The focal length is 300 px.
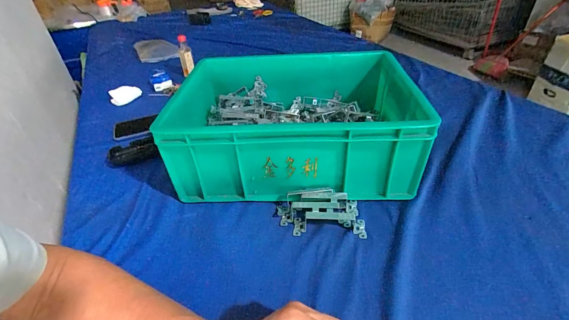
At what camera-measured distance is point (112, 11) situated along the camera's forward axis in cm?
161.4

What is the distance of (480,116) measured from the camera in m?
0.648

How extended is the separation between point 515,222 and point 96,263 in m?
0.557

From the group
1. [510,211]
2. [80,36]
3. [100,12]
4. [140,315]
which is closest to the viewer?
[140,315]

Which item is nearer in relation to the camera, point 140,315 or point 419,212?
point 140,315

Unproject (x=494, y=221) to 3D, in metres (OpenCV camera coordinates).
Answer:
(0.309, 0.090, 0.434)

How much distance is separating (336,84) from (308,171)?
27.4cm

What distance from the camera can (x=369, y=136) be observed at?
0.406 meters

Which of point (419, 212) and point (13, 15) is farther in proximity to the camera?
point (13, 15)

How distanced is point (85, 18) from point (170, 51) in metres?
0.947

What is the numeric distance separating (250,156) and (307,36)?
3.768 ft

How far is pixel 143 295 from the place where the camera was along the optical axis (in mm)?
316

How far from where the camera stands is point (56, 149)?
1124mm

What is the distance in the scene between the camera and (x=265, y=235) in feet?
1.453

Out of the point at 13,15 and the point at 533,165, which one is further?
the point at 13,15

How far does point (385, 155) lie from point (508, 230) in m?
0.201

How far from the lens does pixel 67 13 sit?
1.612 m

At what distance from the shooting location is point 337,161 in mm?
447

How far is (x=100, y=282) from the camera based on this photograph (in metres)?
0.317

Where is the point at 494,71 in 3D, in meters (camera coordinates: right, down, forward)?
(1.665, -0.700, 2.328)

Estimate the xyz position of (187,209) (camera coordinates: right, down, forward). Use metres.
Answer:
(-0.159, 0.081, 0.485)

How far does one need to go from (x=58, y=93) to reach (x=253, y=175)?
128.8 cm

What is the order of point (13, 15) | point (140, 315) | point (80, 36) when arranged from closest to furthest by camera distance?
point (140, 315)
point (13, 15)
point (80, 36)
